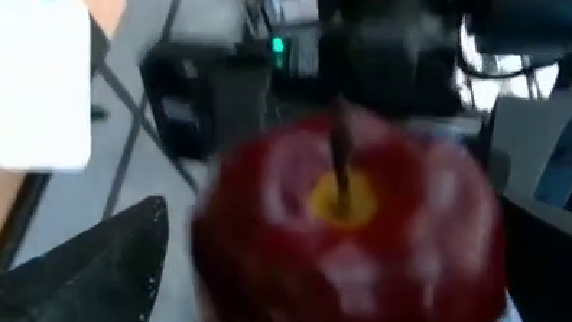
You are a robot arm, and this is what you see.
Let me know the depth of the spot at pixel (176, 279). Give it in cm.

It's 250.7 centimetres away.

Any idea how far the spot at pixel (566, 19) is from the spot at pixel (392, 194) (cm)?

Approximately 18.5 centimetres.

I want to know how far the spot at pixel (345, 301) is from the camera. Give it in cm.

I'd say 7.8 centimetres.

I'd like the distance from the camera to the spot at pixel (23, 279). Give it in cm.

It's about 6.6 centimetres away.

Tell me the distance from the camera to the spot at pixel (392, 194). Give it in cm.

Depth: 8.4 centimetres.

